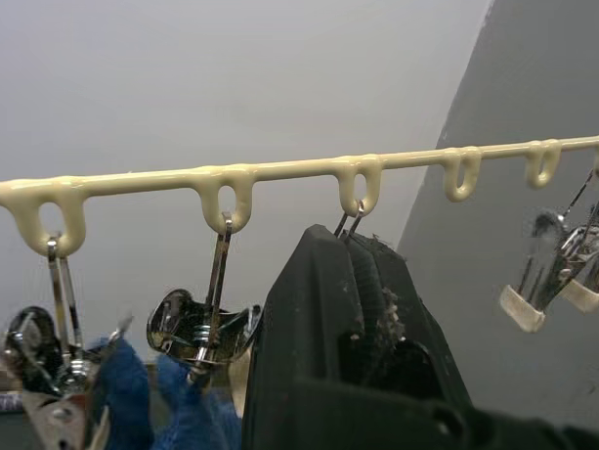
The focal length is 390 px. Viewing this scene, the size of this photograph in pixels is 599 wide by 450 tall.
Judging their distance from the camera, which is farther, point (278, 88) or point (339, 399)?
point (278, 88)

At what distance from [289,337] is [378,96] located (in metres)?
0.684

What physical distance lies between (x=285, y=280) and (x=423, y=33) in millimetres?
695

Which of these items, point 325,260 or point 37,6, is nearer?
point 325,260

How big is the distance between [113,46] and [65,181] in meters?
0.540

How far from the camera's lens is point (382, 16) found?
61.5 cm

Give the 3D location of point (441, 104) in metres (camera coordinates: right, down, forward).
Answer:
(0.269, -0.229, 0.720)

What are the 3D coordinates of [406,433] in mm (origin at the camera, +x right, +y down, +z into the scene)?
(13, 25, 46)

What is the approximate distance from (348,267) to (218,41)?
593mm

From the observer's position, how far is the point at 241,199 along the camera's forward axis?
122 mm

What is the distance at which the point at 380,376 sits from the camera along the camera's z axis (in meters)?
0.064

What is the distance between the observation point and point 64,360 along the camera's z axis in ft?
0.386

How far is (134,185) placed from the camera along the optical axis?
110 millimetres

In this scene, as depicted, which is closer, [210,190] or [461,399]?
[461,399]

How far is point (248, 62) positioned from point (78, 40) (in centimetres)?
23.9

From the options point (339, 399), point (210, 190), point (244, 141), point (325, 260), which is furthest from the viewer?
point (244, 141)

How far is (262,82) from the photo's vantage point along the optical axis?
2.055 feet

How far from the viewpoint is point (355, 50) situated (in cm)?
63.4

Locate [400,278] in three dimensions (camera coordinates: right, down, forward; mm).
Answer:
(20, 11, 77)

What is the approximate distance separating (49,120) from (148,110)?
14.2cm

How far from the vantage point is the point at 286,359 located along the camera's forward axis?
0.061m

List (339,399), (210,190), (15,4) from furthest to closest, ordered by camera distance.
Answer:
1. (15,4)
2. (210,190)
3. (339,399)

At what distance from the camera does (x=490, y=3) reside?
0.636 metres
